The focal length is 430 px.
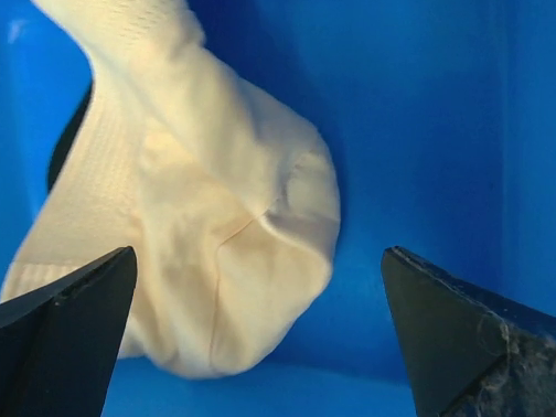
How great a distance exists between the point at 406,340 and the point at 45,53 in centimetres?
30.2

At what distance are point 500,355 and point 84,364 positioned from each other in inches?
3.65

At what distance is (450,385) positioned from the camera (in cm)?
10.0

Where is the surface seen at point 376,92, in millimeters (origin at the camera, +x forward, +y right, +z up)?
(219, 50, 59)

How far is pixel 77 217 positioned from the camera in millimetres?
264

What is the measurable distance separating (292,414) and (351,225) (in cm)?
10.9

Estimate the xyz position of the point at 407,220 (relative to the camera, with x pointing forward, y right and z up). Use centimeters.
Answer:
(22.5, 6.7, -0.6)

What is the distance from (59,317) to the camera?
0.093 m

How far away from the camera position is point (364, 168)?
0.229m

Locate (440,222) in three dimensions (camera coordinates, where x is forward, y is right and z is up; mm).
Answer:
(219, 81, -7)

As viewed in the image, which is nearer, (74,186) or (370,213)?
(370,213)

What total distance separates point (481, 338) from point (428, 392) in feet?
0.114

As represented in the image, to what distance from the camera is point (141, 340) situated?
0.847 feet

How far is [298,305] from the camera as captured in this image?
21.5 cm

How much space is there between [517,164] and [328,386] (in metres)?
0.156

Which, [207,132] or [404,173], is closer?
[207,132]

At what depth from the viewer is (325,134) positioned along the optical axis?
0.765ft

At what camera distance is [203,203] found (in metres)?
0.232

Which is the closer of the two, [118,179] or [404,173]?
[404,173]

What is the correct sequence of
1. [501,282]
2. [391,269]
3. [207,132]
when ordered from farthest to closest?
[501,282] > [207,132] > [391,269]

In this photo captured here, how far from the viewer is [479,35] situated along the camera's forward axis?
0.638 feet

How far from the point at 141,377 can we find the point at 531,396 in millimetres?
257

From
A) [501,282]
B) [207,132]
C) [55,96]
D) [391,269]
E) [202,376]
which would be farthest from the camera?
[55,96]
